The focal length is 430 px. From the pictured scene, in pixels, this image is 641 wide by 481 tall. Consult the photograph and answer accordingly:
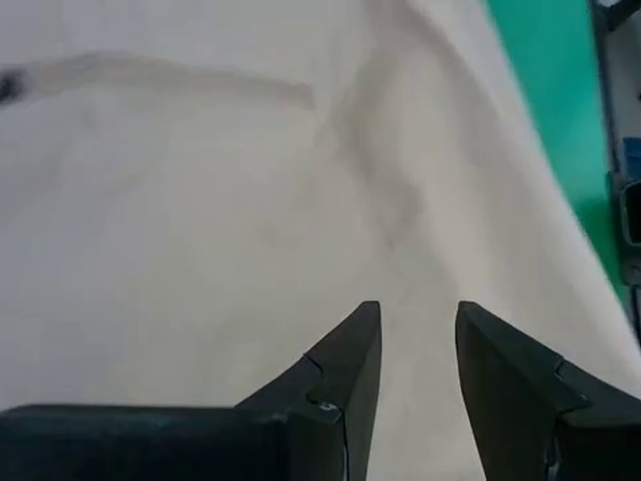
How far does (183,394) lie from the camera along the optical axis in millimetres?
174

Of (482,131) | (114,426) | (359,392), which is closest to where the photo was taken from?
(114,426)

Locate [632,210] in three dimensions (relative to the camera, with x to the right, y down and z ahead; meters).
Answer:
(0.200, -0.019, 0.256)

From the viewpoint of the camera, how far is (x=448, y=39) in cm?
24.0

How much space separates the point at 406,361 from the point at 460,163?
0.346ft

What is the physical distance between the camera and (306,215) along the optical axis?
209 mm

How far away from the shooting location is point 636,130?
5.591 ft

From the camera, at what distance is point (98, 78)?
20.2cm

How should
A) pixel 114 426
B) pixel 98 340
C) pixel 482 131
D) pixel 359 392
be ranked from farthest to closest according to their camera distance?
1. pixel 482 131
2. pixel 98 340
3. pixel 359 392
4. pixel 114 426

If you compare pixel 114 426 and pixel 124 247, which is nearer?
pixel 114 426

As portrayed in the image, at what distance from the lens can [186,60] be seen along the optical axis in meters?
0.216

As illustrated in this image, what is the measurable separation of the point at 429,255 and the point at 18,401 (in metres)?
0.173

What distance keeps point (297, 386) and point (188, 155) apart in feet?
0.529

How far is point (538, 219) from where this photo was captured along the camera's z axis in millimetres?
215

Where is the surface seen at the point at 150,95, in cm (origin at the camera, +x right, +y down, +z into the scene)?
(-7.7, -6.6, 20.7)

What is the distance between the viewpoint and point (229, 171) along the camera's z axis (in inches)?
8.07

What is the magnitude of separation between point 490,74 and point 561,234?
0.104m

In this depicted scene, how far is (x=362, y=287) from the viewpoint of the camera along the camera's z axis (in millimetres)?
203

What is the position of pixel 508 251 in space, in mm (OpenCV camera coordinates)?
(97, 6, 214)

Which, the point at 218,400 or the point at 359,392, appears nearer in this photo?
the point at 359,392

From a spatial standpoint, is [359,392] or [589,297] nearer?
[359,392]

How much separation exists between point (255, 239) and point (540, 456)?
0.514ft

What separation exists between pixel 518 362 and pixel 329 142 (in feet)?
0.564
